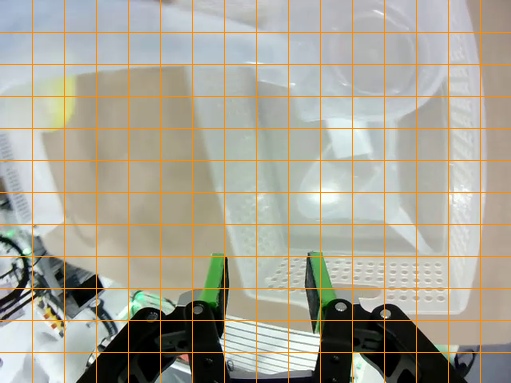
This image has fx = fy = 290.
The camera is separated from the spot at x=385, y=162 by 25.4 cm.
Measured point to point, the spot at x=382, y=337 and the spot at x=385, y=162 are 20.1 cm apart.
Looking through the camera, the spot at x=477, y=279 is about 24.4 cm away.
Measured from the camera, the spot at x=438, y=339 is 28.7 cm away.
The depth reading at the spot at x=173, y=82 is 32.0 cm.
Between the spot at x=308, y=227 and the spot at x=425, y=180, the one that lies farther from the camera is the spot at x=308, y=227.
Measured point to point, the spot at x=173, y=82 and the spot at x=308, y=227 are 23.4 cm apart.
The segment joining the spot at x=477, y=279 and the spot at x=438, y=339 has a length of 10.2 cm.
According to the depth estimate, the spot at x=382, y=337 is 8.8 cm from the camera.
